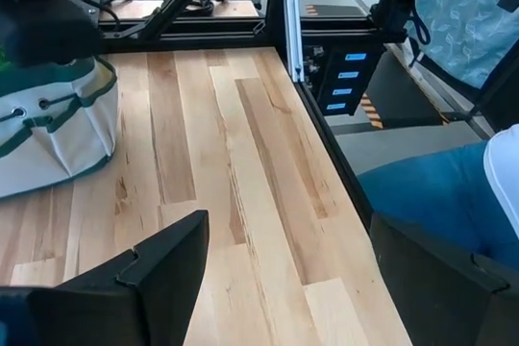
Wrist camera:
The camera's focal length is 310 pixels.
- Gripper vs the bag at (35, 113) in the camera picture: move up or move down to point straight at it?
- Up.
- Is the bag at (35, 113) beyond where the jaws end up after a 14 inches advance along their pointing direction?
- Nope.
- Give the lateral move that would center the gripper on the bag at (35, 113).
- 8.5 inches to the left.
